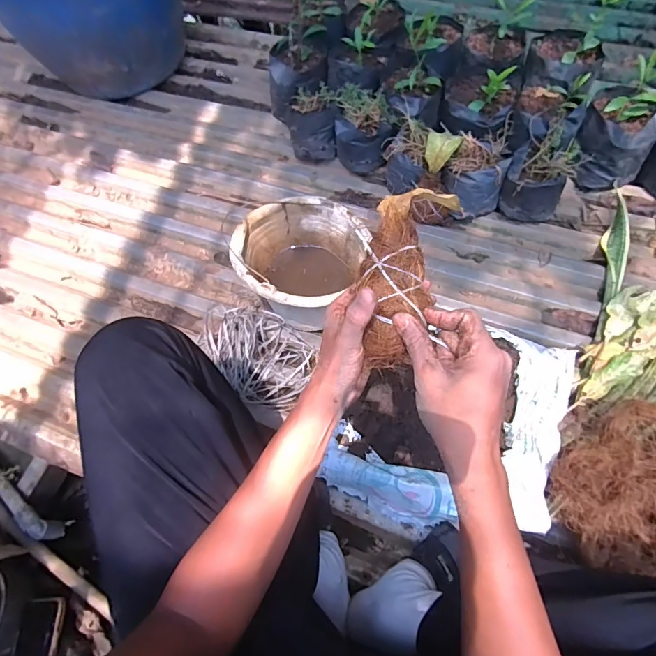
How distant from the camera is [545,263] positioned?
0.819 m

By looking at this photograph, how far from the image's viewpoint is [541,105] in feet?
2.801

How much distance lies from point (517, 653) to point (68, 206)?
1.172 metres

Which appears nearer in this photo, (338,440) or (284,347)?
(338,440)

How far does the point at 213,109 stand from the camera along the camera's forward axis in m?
1.128

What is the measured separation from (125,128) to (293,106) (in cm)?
51.9

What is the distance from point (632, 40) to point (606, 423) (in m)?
1.101

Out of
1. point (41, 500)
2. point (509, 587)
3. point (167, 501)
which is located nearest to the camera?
point (509, 587)

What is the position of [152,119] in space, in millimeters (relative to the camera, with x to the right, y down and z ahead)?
(-489, -582, 1140)

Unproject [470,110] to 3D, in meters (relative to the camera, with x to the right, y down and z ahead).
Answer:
(0.304, -0.468, 0.862)

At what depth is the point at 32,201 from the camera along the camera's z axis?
1.029 meters

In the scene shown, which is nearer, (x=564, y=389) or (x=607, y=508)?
(x=607, y=508)

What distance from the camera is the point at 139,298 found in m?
0.899

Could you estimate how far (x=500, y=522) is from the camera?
31.6 centimetres

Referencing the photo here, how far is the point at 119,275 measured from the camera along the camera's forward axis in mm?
916

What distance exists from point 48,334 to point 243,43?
3.380 feet

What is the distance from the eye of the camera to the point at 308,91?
0.911 meters

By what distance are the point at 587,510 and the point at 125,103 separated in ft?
4.712

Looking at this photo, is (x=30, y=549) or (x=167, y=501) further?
(x=30, y=549)

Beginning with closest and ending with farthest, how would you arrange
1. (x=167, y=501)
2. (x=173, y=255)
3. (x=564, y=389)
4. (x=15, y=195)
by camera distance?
(x=167, y=501) → (x=564, y=389) → (x=173, y=255) → (x=15, y=195)

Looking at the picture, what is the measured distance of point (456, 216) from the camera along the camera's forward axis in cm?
90.7

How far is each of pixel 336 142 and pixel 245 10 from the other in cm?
74.0

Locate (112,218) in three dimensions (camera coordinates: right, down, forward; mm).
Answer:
(-516, -264, 994)
